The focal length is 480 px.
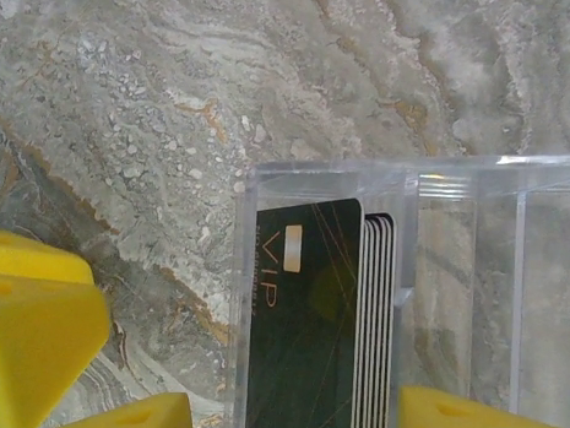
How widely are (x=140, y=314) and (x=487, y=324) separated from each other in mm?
105

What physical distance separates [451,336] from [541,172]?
2.01 inches

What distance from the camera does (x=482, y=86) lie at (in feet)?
0.444

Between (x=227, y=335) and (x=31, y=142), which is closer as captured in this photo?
(x=227, y=335)

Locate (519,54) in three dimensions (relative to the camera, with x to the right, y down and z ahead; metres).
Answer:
(0.065, -0.044, 0.134)

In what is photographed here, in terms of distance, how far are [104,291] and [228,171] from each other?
58 mm

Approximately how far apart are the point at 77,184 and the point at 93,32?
0.053m

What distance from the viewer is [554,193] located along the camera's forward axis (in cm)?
12.8

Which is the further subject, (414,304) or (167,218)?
(167,218)

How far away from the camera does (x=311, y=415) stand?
0.287ft

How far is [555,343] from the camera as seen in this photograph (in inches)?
4.92

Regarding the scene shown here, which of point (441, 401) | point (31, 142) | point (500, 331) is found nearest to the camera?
point (441, 401)

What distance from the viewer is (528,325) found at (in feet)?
0.416

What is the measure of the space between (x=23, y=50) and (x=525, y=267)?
181mm

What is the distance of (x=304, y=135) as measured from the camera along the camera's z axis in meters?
0.146

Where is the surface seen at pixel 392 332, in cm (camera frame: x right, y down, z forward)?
(1.9, 2.1, 8.2)

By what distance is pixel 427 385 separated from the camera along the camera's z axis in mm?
131

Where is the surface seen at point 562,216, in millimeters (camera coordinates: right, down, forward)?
(74, 1, 127)

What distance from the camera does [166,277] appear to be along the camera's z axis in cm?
15.3

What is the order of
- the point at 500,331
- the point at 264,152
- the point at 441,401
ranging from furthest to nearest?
1. the point at 264,152
2. the point at 500,331
3. the point at 441,401

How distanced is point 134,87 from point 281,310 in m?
0.103

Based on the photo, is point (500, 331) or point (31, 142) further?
point (31, 142)

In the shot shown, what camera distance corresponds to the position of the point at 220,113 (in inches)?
6.04
